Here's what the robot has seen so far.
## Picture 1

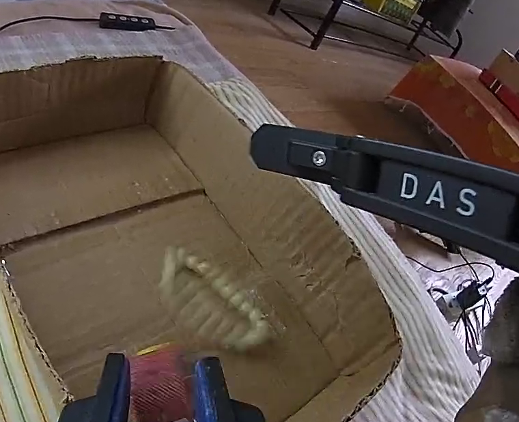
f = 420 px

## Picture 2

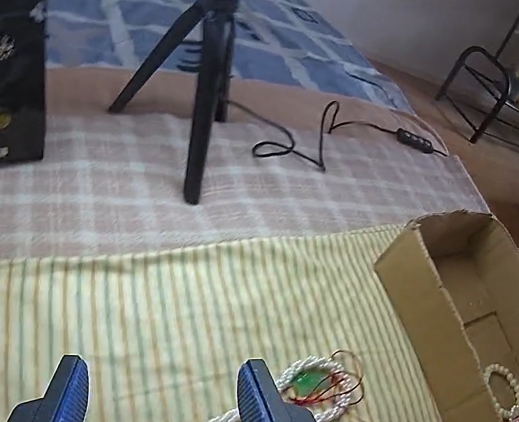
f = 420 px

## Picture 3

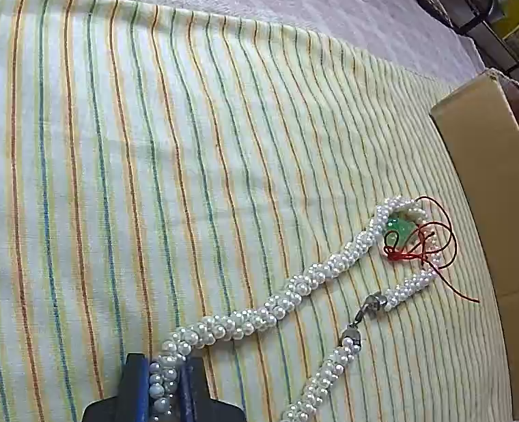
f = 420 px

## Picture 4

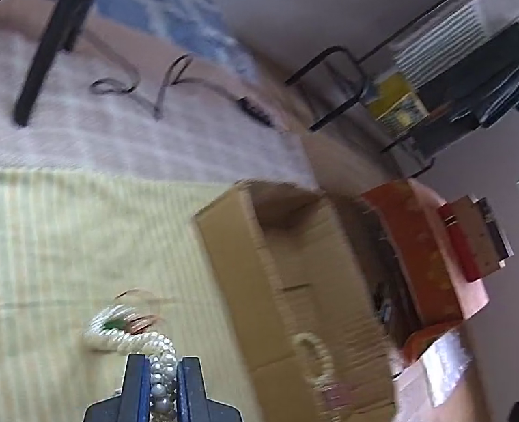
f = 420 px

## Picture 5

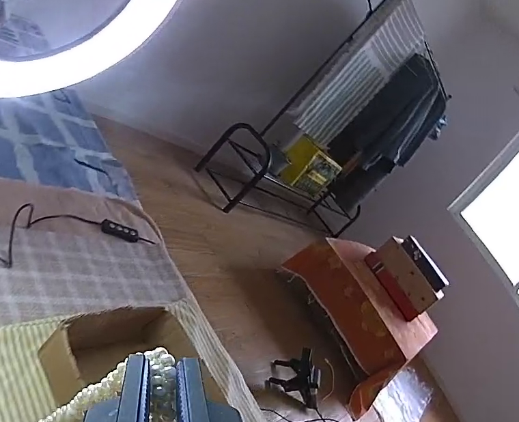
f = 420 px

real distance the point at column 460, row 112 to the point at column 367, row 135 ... 140.0 centimetres
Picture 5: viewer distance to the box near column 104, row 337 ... 44.7 centimetres
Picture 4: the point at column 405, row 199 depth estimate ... 179.9 centimetres
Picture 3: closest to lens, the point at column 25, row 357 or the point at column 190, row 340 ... The point at column 25, row 357
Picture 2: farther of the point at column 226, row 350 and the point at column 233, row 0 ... The point at column 233, row 0
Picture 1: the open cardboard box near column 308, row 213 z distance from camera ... 26.0 centimetres
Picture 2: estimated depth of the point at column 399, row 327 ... 34.6 centimetres
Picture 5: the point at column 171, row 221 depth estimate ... 160.7 centimetres
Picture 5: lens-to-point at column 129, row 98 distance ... 190.8 centimetres
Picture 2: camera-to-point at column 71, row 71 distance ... 42.2 centimetres
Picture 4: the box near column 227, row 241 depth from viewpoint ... 35.7 centimetres
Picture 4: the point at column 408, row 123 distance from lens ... 242.3 centimetres
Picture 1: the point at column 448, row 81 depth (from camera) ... 142.1 centimetres
